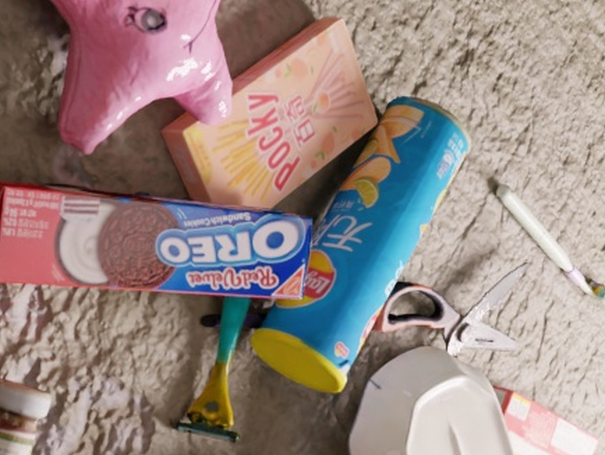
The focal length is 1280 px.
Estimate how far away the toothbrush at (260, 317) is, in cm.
92.5
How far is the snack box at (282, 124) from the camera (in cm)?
86.0
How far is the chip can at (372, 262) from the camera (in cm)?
89.8
